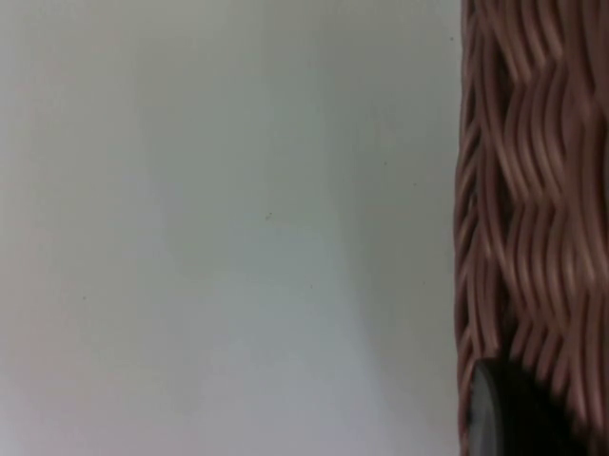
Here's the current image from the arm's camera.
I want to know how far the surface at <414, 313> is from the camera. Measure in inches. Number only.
11.1
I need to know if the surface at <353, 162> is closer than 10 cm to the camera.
No
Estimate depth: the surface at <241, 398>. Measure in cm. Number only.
24.4
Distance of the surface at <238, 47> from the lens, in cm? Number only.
24.7
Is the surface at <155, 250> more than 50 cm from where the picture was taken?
No
